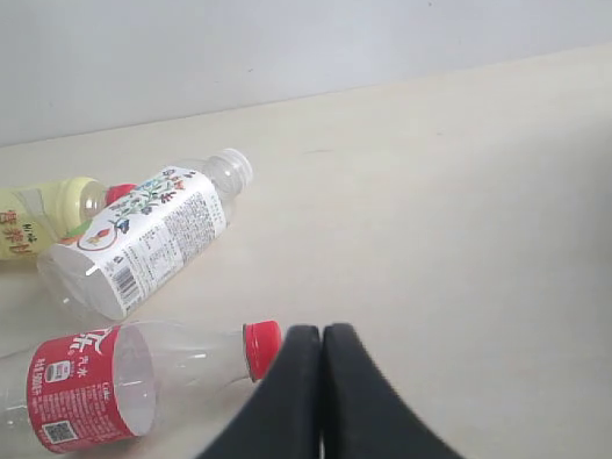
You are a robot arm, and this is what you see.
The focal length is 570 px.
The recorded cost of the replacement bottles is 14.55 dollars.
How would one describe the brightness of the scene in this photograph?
Bright and evenly lit
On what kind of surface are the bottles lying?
The bottles are lying on a plain, flat, beige surface.
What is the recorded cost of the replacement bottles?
14.55 dollars
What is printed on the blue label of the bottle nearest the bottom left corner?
The label on that bottle is red rather than blue, and it bears white characters.
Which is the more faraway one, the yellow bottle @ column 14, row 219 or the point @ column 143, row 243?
The yellow bottle.
